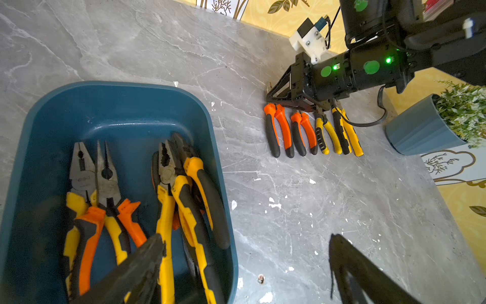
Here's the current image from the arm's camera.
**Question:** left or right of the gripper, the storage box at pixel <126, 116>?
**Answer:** Left

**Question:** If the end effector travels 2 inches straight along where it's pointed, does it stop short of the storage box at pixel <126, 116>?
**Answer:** Yes

